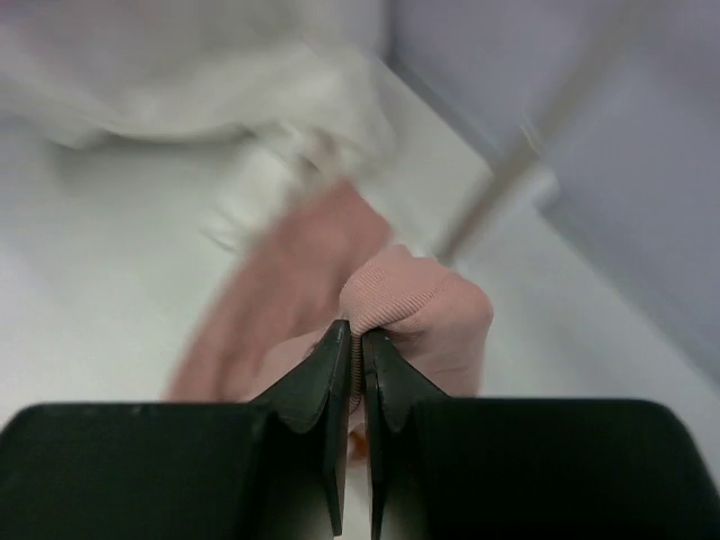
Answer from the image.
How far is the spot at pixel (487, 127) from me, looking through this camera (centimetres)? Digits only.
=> 53.6
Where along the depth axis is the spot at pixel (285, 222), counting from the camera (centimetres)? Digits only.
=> 46.3
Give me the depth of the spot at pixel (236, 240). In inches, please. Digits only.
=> 18.2
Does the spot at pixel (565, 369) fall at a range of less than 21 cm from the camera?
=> No.
